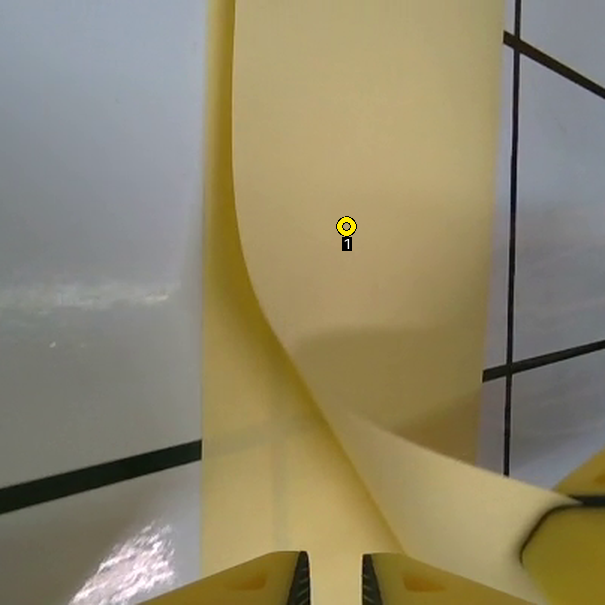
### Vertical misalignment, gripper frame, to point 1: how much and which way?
up: 4.1 centimeters

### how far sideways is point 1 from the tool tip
right: 0.2 centimeters

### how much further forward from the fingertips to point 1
6.3 centimeters

